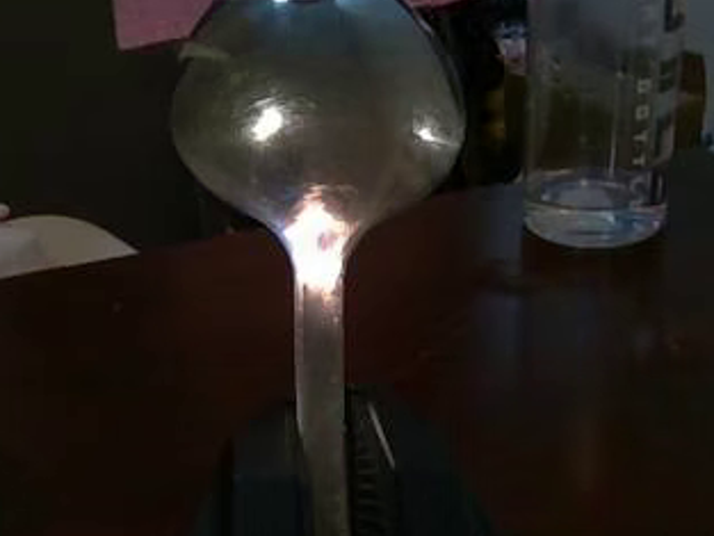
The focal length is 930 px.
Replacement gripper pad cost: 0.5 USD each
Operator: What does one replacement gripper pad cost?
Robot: One replacement gripper pad costs 0.5 USD.
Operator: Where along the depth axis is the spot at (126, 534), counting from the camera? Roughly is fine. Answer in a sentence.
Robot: From the look of it, the spot at (126, 534) is 322 mm from the camera.
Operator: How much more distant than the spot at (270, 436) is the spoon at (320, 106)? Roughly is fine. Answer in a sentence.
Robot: From the camera, the spoon at (320, 106) is more distant than the spot at (270, 436) by 30 mm.
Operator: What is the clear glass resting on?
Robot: The dark brown table.
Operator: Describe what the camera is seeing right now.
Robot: A shiny metal utensil with a rounded head is held up close to the camera, with a bright glare where the head meets the handle. Behind it is a dark reddish-brown table with a clear glass that has lettering on its side. The scene is dim, with a pale curved object at the left and something pink at the top.
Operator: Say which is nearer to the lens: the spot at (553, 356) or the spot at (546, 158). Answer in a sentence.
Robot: Of the spot at (553, 356) and the spot at (546, 158), nearest the camera position is the spot at (553, 356).
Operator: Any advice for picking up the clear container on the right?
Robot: Grip gently and keep it upright.
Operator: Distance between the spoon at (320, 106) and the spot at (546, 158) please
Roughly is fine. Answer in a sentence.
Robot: distance from the spoon at (320, 106) to the spot at (546, 158) is roughly 411 mm
